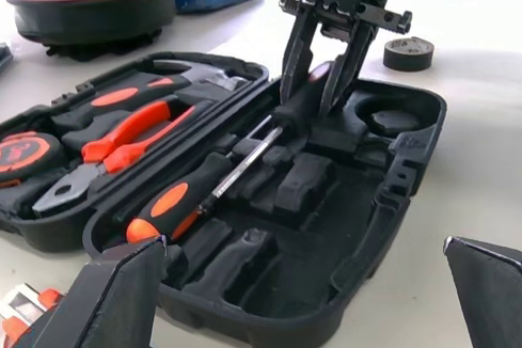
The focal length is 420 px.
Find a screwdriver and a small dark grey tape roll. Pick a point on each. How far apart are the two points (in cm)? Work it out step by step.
Screwdriver: at (184, 201), depth ~ 22.8 cm
Small dark grey tape roll: at (407, 54), depth ~ 40.8 cm
Difference in the image plane ~ 23.7 cm
Depth difference = 40.8 - 22.8 = 18.0 cm
Distance = sqrt(difference in the image plane**2 + depth difference**2) = sqrt(23.7**2 + 18.0**2) = 29.8 cm
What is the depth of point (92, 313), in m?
0.065
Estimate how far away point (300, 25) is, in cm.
27.9
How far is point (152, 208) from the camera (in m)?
0.222
